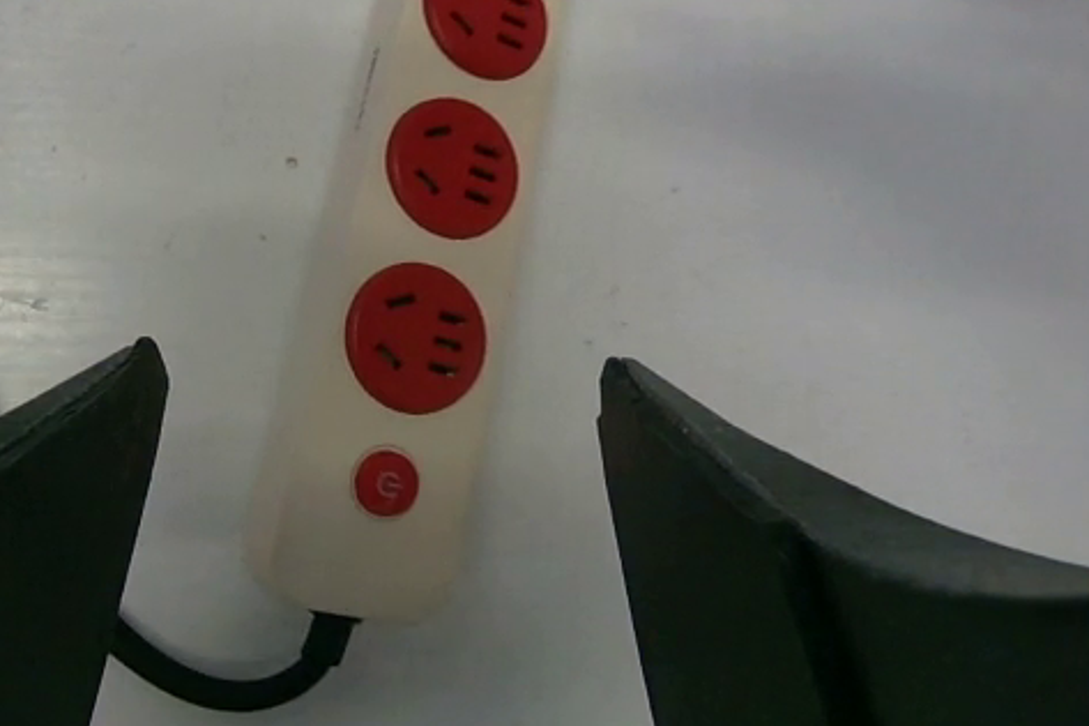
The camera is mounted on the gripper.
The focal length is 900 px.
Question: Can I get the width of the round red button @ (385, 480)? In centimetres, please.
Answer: 1.5 cm.

